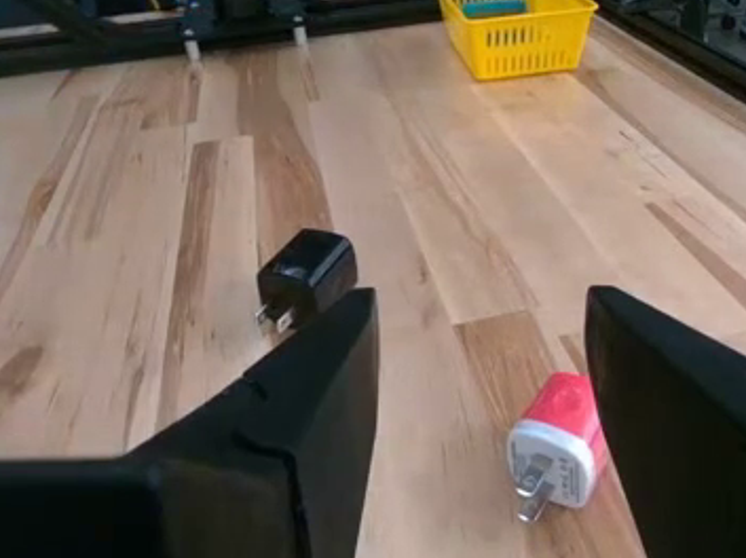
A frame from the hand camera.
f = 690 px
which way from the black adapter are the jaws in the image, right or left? Right
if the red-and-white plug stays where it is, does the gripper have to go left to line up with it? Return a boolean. False
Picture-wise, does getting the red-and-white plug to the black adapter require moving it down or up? Up
